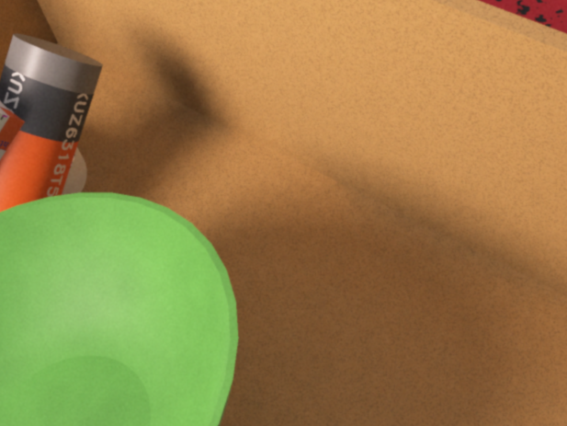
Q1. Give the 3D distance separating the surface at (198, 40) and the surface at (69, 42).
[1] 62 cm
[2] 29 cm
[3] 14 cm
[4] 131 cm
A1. [3]

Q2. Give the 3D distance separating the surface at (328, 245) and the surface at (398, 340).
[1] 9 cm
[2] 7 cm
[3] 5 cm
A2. [2]

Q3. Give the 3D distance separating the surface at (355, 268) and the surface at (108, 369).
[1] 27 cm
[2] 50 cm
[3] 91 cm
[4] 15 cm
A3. [4]

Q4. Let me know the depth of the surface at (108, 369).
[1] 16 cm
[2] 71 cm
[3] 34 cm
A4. [3]

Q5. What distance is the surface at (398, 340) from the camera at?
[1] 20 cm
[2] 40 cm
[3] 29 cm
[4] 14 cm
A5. [2]

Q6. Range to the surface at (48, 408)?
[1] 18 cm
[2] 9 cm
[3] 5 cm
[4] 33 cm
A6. [4]

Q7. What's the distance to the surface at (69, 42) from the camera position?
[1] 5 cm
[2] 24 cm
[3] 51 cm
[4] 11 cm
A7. [3]

